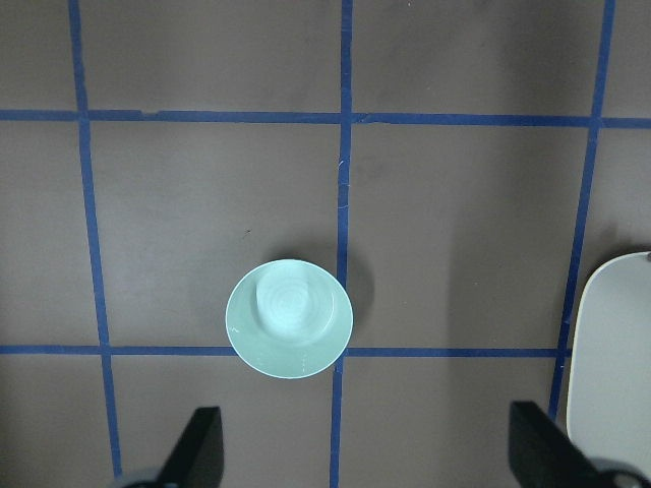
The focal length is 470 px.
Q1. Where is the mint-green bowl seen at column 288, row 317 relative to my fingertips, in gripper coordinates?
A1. Left: 2.1 in, down: 1.9 in and forward: 12.7 in.

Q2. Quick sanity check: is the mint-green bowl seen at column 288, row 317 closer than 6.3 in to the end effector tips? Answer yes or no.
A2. No.

